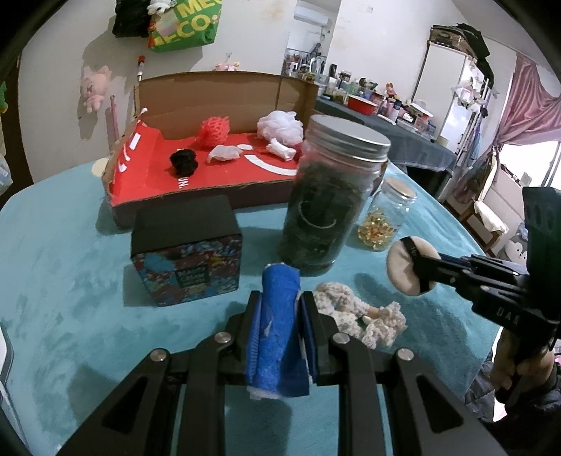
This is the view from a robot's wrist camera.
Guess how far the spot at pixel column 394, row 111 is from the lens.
About 103.9 cm.

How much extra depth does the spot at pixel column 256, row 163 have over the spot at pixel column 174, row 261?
About 19.8 cm.

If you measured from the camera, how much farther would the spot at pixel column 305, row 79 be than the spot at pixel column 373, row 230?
About 79.5 cm.

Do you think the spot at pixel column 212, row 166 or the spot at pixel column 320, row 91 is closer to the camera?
The spot at pixel column 212, row 166.

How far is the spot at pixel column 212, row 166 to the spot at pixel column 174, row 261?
About 21.4 cm.

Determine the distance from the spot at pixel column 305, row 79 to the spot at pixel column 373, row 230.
About 126.2 cm.

